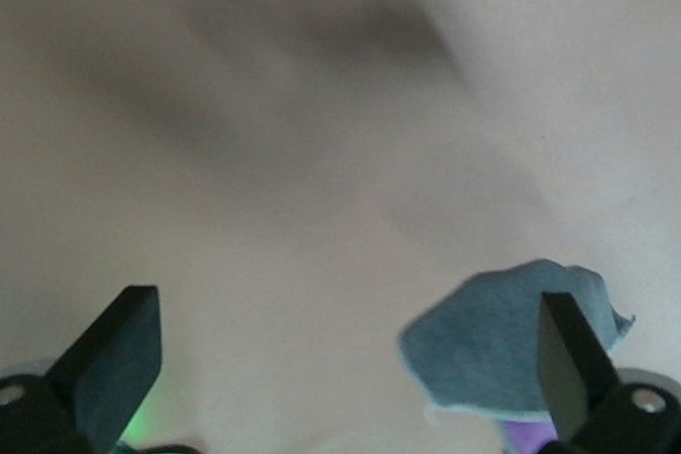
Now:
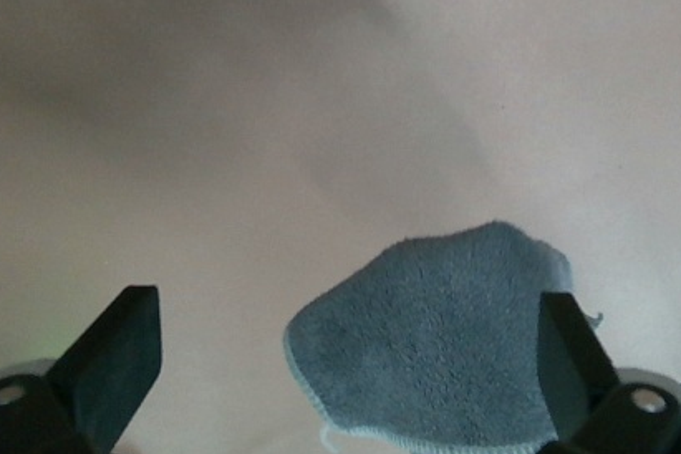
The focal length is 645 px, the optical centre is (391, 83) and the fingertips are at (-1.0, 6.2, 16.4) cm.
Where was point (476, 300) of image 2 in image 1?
[528, 314]
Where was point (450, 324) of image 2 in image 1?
[512, 330]
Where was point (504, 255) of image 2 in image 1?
[546, 282]
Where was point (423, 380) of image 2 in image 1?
[496, 369]
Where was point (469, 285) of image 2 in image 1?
[524, 304]
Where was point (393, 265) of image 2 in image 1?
[470, 292]
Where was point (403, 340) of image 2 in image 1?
[481, 343]
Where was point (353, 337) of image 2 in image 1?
[445, 342]
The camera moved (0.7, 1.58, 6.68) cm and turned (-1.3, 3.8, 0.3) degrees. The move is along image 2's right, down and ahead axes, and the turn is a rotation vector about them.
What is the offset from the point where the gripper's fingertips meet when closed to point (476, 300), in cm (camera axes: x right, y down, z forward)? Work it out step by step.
Match in image 1: (528, 314)
Lens distortion: small
Corrected for the turn = (528, 314) rotated by (1.3, -3.8, -0.3) degrees = (484, 294)
Parallax in x = 484 - 476 = 8 px, too small to triangulate
Depth: about 22.8 cm
Right of the camera = (x - centre x) * depth / focal length = (476 - 391) * 22.8 / 645 = 3.0 cm
Down from the camera = (y - centre y) * depth / focal length = (300 - 83) * 22.8 / 645 = 7.7 cm
Offset = (right, down, depth) - fingertips = (3.0, 7.7, 22.8) - (-1.0, 6.2, 16.4) = (4.0, 1.5, 6.4) cm
Between the fingers? no
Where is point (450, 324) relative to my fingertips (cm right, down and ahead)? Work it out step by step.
Match in image 1: (512, 330)
Lens distortion: too large to triangulate
Depth: about 22.3 cm
Right of the camera = (x - centre x) * depth / focal length = (450 - 391) * 22.3 / 645 = 2.0 cm
Down from the camera = (y - centre y) * depth / focal length = (324 - 83) * 22.3 / 645 = 8.3 cm
Offset = (right, down, depth) - fingertips = (2.0, 8.3, 22.3) - (-1.0, 6.2, 16.4) = (3.0, 2.1, 5.9) cm
Between the fingers? no
